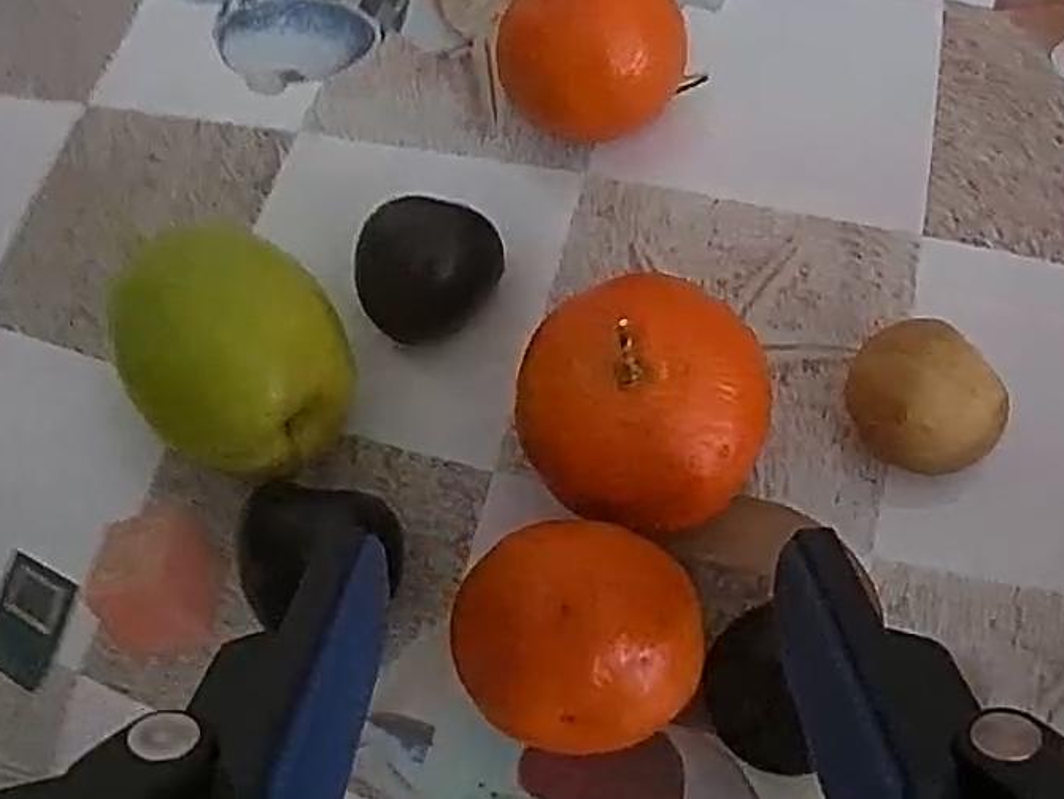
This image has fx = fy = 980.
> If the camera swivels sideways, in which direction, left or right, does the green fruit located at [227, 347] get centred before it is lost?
left
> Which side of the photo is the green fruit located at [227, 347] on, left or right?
left
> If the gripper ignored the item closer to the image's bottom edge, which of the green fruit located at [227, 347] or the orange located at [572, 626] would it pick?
the green fruit
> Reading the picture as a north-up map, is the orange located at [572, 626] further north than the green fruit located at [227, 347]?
no
